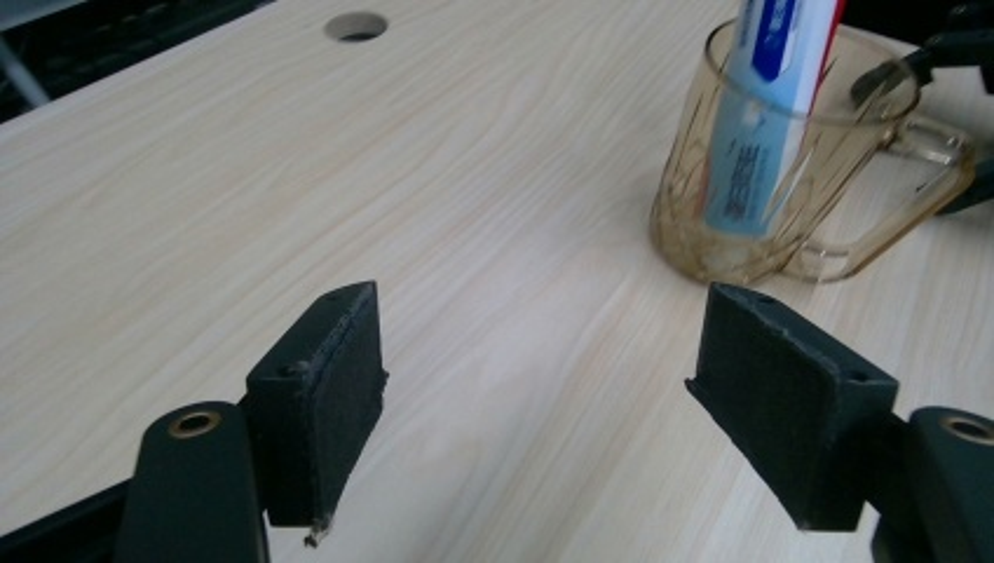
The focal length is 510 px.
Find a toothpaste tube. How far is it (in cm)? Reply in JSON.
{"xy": [784, 29], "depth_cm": 19.0}
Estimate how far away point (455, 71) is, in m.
0.362
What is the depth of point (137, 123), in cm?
32.0
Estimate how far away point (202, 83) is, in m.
0.348
